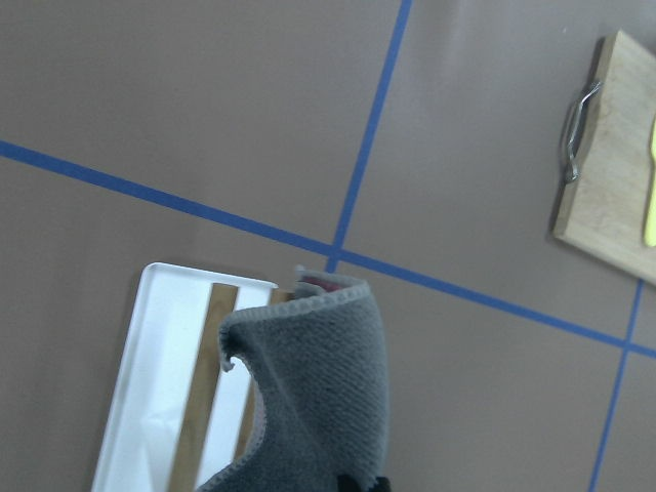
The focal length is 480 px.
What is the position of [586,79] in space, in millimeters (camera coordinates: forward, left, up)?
(523, -284, 186)

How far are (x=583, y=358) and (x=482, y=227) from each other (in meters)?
0.209

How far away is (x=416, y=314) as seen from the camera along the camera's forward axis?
17.64 inches

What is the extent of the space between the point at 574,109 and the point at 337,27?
0.285 metres

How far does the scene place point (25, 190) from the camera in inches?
12.69

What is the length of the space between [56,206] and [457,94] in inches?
14.04

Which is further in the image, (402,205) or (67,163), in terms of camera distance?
(402,205)

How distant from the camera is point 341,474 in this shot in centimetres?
15.9

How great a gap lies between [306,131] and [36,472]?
322mm

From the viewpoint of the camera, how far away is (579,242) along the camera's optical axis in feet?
1.675

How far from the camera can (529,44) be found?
0.490m

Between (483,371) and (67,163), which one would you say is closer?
(67,163)

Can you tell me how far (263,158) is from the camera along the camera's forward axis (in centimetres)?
38.6

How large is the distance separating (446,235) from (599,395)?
0.939 ft

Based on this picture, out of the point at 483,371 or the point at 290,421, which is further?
the point at 483,371

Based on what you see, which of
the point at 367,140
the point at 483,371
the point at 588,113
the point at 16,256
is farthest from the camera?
the point at 588,113

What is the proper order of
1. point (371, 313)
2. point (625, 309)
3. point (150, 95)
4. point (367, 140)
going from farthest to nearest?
point (625, 309), point (367, 140), point (150, 95), point (371, 313)

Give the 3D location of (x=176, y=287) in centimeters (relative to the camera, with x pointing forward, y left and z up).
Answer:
(36.2, 11.5, -2.9)

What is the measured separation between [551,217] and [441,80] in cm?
19.3

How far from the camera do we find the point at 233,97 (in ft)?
1.227

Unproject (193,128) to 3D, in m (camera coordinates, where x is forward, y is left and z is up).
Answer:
(0.363, 0.103, 0.091)

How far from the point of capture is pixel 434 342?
45.7 centimetres

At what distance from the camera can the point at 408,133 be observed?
1.433 ft
